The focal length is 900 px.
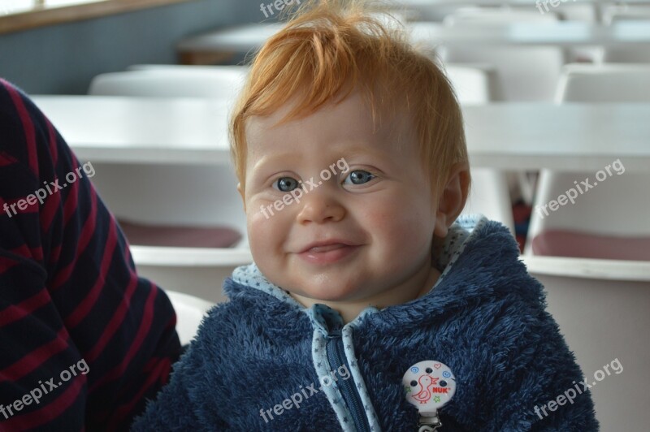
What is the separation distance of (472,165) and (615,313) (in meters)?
0.77

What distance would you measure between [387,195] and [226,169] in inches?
69.3

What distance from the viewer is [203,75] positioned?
3.09m

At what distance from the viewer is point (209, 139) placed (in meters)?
2.04

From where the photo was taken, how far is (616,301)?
3.71ft

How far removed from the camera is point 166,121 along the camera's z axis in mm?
2279

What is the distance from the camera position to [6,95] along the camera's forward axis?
2.75 feet

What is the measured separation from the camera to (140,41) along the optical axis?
423cm

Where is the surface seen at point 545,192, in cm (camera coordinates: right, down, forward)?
(60, -6, 246)

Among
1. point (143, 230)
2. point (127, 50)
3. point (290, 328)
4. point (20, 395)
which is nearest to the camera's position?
point (20, 395)

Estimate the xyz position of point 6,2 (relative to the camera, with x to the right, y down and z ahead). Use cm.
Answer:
(-115, -77, 325)

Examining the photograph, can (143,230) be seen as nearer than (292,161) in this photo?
No

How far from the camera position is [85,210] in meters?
0.91

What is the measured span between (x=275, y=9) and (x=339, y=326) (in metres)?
4.21

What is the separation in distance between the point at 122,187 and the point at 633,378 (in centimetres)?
186

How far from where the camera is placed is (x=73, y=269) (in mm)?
891

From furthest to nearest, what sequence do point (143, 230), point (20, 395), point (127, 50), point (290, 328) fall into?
point (127, 50), point (143, 230), point (290, 328), point (20, 395)

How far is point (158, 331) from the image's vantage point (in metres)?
1.01

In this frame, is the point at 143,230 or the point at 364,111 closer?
the point at 364,111

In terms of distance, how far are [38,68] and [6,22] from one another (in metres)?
0.31

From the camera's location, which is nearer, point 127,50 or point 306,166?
point 306,166

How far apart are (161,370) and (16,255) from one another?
275 millimetres

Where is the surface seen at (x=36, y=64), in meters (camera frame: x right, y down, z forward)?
(-1.07, -0.56, 3.35)
